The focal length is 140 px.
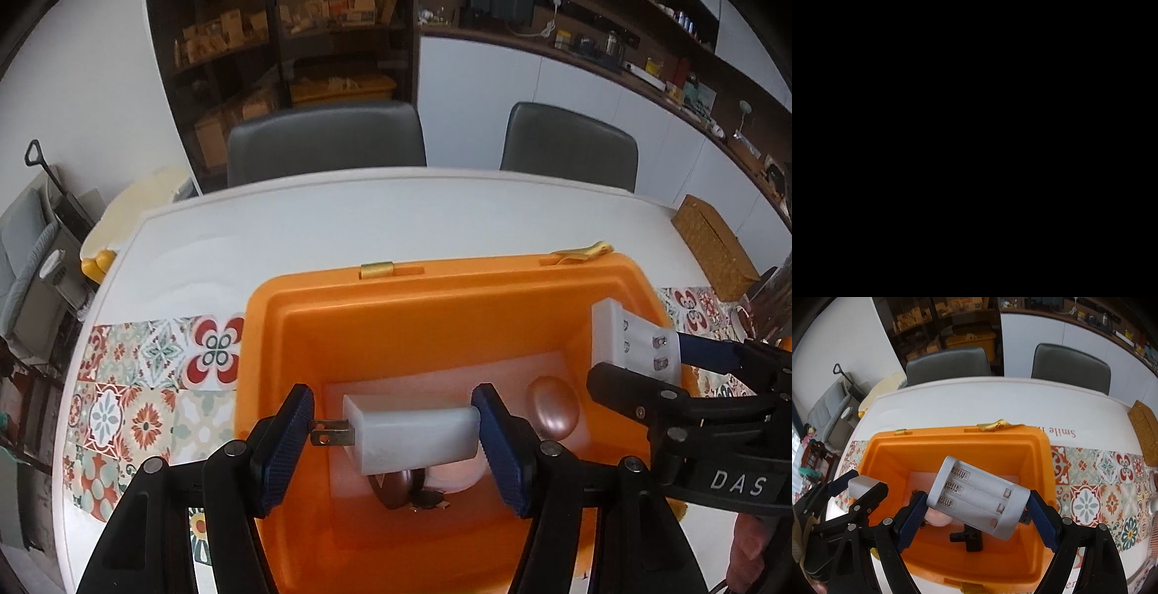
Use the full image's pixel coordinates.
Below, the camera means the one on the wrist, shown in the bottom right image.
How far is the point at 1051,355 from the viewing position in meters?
0.382

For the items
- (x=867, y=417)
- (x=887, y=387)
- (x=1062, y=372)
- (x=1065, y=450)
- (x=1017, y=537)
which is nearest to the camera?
(x=1017, y=537)

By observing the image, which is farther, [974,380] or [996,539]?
[974,380]

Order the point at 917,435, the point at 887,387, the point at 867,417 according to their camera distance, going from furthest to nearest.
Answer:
the point at 887,387 > the point at 867,417 > the point at 917,435

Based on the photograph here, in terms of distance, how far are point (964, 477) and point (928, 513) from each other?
0.168 m

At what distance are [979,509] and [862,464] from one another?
21.7cm

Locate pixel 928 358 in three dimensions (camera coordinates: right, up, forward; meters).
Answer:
(-0.208, 0.407, 0.471)

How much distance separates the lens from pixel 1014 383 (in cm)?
44.7

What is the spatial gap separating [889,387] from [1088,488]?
5.426 feet

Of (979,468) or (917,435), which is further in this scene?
(979,468)

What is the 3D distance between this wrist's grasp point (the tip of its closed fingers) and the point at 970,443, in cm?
8.0

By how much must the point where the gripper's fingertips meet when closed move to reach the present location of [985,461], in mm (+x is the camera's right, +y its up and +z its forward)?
(13, 26, 101)

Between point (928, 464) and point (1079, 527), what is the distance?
0.261m

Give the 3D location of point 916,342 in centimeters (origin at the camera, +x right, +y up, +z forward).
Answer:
(-54.0, 99.9, 87.0)

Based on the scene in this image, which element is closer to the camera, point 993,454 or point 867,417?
point 993,454

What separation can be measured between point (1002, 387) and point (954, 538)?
1.494 feet

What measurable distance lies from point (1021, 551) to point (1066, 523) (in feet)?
0.611

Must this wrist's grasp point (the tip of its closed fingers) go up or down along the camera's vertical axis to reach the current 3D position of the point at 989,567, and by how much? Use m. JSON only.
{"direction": "down", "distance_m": 0.120}

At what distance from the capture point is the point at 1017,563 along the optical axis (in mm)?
157

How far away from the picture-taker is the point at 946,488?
0.112m

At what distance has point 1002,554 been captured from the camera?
0.200 m

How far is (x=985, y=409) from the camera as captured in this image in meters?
0.400

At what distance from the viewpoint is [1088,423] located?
326 millimetres

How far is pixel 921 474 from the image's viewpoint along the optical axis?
31.0 centimetres

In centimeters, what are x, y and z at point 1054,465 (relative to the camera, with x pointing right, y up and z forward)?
(17.7, -2.5, 28.9)

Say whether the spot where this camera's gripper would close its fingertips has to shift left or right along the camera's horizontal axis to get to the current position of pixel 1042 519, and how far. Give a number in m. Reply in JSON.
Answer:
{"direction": "right", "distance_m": 0.042}

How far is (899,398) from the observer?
520 mm
